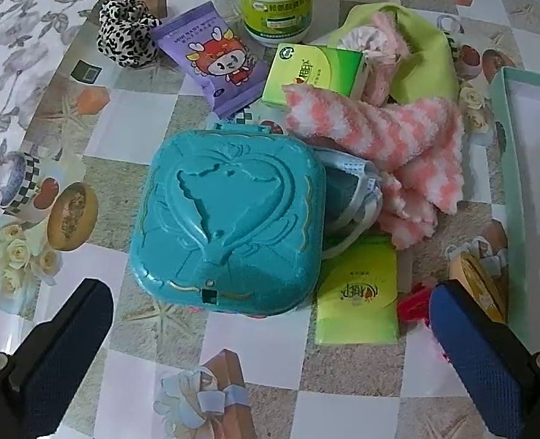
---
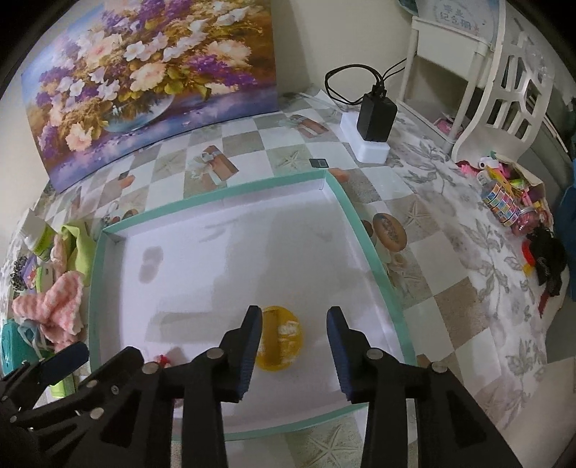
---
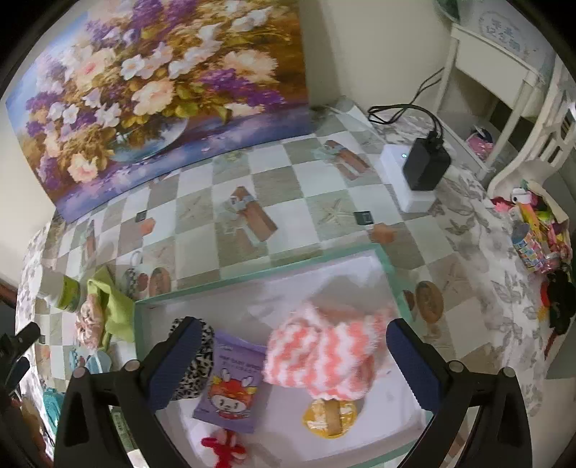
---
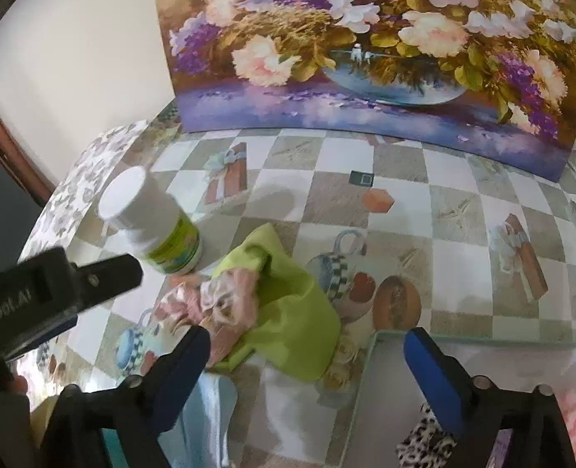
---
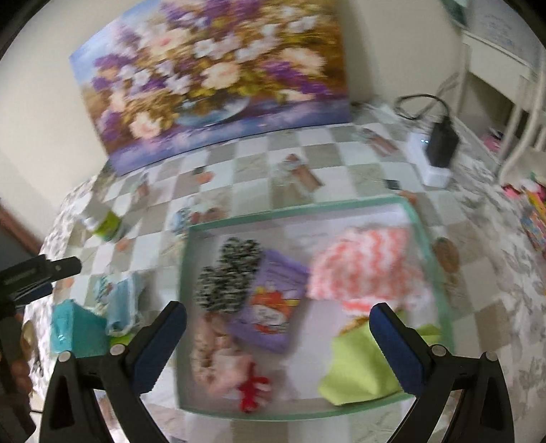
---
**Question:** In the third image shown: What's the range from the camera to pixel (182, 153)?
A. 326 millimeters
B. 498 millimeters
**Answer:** A

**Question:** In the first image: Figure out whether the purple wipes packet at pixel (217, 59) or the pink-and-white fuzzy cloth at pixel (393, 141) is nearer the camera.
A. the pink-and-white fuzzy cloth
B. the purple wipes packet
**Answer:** A

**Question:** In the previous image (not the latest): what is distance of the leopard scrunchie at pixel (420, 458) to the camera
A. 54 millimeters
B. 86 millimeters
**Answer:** B

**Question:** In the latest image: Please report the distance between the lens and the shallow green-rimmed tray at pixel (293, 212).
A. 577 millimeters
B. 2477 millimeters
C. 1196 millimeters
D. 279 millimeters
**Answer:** D

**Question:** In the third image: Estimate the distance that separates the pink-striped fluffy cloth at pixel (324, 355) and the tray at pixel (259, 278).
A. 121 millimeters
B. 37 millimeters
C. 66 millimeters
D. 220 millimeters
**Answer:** A

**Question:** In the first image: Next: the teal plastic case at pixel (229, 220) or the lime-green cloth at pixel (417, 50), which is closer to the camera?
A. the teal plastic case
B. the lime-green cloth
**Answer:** A

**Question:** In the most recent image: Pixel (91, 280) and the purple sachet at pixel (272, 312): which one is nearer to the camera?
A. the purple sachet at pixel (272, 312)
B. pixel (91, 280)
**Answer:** A

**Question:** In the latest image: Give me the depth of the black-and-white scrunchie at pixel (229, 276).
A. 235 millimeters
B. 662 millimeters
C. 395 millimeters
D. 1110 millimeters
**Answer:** A

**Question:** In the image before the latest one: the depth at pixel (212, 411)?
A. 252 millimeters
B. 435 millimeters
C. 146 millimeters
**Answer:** C

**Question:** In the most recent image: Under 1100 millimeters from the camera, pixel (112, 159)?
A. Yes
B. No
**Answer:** A

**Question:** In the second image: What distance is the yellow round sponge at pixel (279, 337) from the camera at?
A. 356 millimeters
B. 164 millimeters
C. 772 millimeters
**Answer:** B

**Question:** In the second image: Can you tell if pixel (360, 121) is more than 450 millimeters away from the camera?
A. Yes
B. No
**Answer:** B

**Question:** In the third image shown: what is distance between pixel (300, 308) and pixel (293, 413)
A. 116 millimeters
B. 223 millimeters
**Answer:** A

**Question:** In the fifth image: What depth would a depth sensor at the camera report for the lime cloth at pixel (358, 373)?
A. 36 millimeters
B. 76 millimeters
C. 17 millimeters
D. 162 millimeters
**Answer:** D

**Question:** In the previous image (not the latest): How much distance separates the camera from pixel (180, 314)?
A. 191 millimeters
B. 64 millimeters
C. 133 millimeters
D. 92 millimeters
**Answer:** A

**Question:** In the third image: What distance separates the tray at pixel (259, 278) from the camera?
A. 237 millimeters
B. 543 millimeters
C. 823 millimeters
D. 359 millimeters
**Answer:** A

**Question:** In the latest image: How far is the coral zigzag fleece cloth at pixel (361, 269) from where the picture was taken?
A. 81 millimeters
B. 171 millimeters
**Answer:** B

